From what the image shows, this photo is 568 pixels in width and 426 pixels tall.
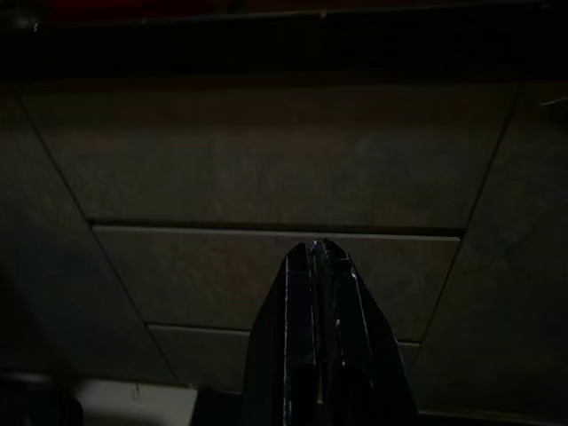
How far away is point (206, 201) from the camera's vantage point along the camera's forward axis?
1.446 feet

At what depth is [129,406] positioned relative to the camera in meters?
0.833

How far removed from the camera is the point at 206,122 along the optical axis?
0.369 metres

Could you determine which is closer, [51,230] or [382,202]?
[382,202]

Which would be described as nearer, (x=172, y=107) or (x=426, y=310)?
(x=172, y=107)

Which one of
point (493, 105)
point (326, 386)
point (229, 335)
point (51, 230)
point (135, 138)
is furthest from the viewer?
point (229, 335)

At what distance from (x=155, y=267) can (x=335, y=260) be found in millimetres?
496

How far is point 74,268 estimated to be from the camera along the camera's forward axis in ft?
1.841

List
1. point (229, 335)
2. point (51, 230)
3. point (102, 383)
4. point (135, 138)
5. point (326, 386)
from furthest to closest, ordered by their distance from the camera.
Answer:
1. point (102, 383)
2. point (229, 335)
3. point (51, 230)
4. point (135, 138)
5. point (326, 386)

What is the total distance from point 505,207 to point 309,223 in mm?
217

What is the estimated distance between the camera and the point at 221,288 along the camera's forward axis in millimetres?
554

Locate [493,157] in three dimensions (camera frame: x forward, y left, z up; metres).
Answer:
(0.353, -0.205, 0.052)

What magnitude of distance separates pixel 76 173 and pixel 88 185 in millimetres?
20

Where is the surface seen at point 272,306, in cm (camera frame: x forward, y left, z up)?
(8.0, 0.3, -2.1)

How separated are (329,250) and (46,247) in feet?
1.885

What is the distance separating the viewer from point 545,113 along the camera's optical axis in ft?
1.046

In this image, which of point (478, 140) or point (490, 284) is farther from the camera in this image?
point (490, 284)

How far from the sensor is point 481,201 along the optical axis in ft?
1.276

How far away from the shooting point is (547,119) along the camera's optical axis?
32.2 cm

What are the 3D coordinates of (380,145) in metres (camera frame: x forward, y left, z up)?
(0.359, -0.095, 0.064)

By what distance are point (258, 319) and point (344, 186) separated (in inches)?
13.00

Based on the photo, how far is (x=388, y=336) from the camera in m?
0.073

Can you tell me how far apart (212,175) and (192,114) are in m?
0.075
